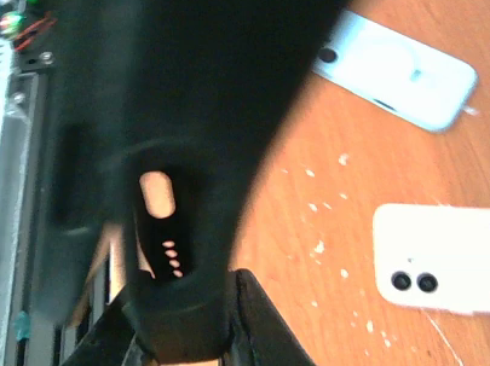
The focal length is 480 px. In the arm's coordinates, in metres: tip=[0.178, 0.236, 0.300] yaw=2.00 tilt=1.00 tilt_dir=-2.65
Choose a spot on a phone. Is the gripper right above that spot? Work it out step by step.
Phone: pixel (408, 77)
Going straight down, the gripper lands at: (236, 362)
Offset right in the image ≈ 0.165 m
Offset up in the image ≈ 0.228 m
Image right, in the arm's axes = (cos(yaw), sin(yaw)) = (cos(2.00), sin(2.00)) = (-0.416, 0.909)
Image up, in the arm's axes = (-sin(yaw), cos(yaw)) = (-0.909, -0.416)
Move = offset right × image right + offset up × image up = 0.165 × (-0.416, 0.909) + 0.228 × (-0.909, -0.416) = (-0.276, 0.055) m
New position = tip + move = (0.178, 0.236) + (-0.276, 0.055) = (-0.098, 0.291) m
Distance to move = √((-0.276)² + 0.055²) = 0.281 m
Lined up (within 0.02 m)? 0.281 ≥ 0.02, so no
